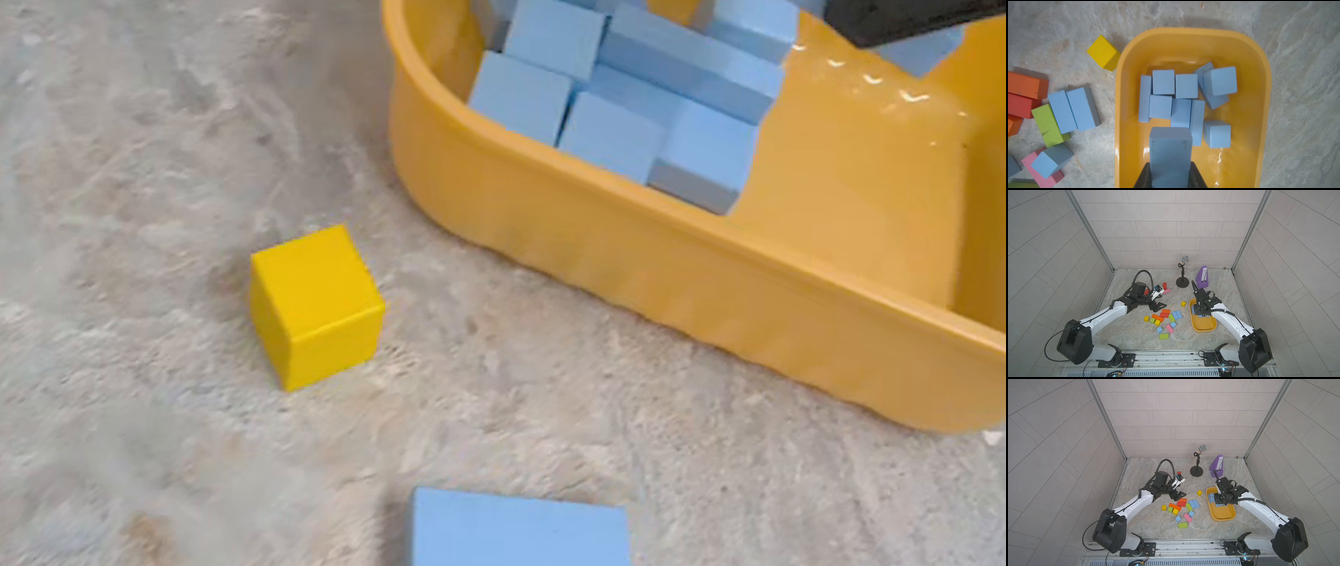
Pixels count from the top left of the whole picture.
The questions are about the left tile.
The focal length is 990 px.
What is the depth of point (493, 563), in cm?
25.4
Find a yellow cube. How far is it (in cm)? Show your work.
Pixel: (315, 308)
Edges: (289, 242), (342, 370)
Size in pixels = √((342 − 289)² + (370 − 242)²) = 139 px
Real size ≈ 3.7 cm
Depth = focal length × real size ÷ size in pixels = 990 × 3.7 ÷ 139 = 26.4 cm
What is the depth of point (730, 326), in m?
0.290
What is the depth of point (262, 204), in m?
0.312
